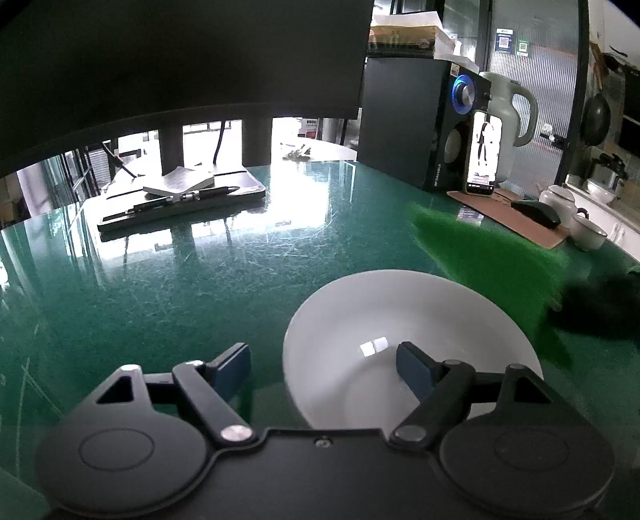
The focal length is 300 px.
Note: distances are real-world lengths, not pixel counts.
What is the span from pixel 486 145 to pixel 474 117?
0.188 ft

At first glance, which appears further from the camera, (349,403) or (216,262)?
(216,262)

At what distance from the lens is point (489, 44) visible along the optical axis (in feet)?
3.763

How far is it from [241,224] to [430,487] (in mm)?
293

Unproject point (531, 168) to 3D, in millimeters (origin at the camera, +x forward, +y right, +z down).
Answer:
(1283, 1143, -598)

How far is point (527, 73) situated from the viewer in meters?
1.053

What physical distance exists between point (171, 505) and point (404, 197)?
0.430m

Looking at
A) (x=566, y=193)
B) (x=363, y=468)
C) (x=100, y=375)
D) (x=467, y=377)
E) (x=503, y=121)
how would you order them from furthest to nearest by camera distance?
(x=503, y=121), (x=566, y=193), (x=100, y=375), (x=467, y=377), (x=363, y=468)

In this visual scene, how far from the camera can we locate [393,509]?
39 mm

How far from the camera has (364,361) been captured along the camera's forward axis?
0.153 metres

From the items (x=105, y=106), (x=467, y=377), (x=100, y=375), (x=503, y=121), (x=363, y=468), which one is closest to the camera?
(x=363, y=468)

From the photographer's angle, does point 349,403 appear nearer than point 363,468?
No

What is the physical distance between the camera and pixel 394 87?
1.414ft

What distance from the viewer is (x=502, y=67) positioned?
1.162 meters

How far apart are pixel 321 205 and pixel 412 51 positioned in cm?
32.9

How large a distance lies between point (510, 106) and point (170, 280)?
703 mm

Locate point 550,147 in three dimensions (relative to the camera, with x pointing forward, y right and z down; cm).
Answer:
(112.5, 118.9, -68.1)

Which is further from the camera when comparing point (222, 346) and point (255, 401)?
point (222, 346)

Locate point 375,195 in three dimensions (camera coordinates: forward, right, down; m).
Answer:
(0.405, 0.070, -0.113)

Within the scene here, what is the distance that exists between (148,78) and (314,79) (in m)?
0.211

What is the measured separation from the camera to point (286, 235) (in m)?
0.283

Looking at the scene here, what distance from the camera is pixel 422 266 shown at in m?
0.257

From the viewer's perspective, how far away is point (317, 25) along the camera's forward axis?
0.278 metres
